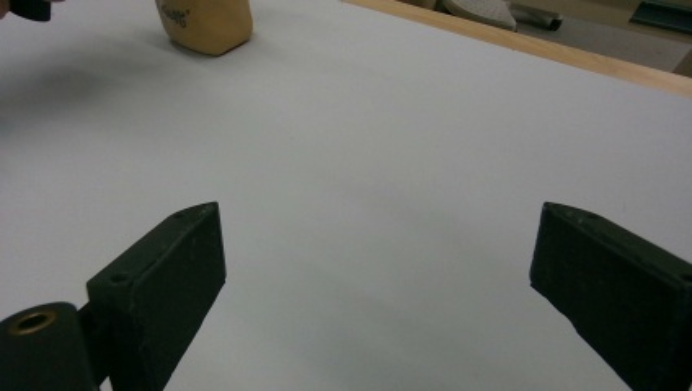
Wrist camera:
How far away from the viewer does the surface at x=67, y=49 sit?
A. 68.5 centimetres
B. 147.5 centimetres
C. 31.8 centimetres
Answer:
C.
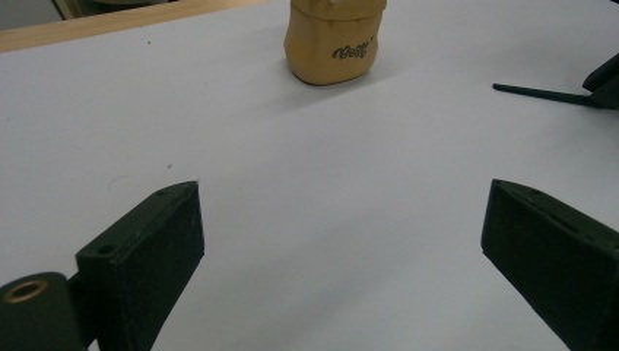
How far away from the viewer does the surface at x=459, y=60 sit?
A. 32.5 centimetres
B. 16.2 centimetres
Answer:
A.
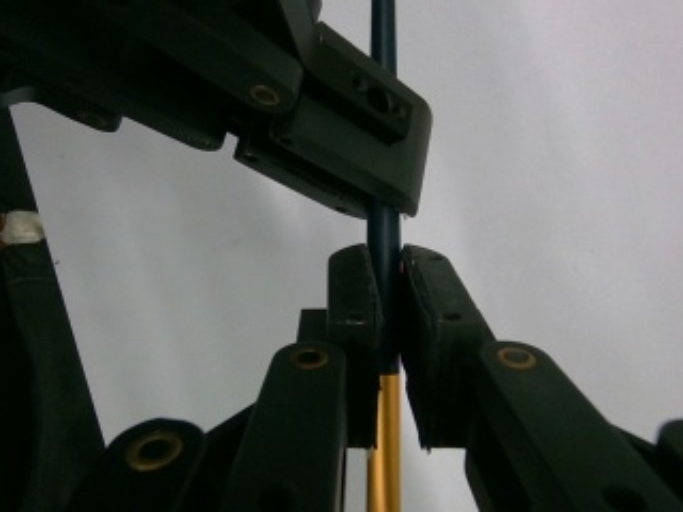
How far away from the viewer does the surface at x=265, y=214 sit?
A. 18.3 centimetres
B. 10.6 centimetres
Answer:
A.
